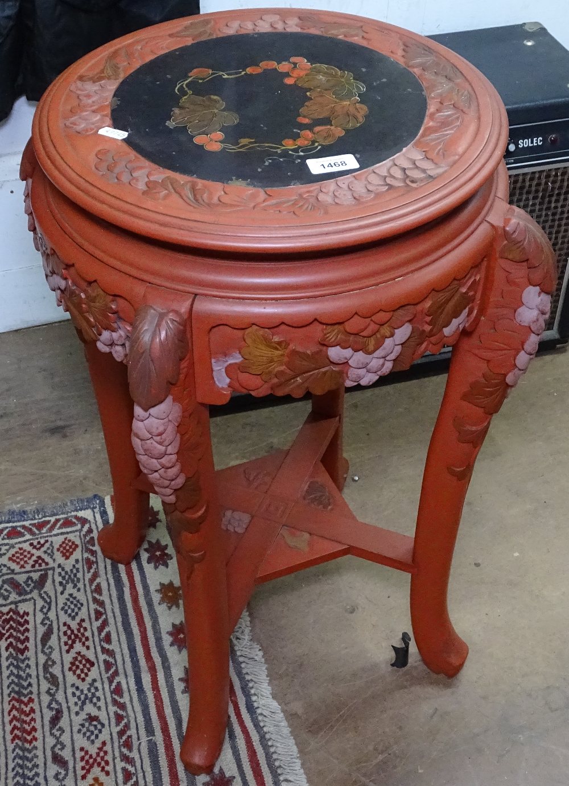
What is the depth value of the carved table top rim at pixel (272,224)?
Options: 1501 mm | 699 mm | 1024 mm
1024 mm
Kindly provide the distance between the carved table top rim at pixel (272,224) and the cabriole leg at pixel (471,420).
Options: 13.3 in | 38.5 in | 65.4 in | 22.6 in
13.3 in
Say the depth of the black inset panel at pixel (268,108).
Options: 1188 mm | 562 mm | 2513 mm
1188 mm
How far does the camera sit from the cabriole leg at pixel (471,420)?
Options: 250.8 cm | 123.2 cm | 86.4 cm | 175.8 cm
123.2 cm
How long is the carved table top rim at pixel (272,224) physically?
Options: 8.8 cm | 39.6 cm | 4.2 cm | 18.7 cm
39.6 cm
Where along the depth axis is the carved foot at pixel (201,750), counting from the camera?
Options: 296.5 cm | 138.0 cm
138.0 cm
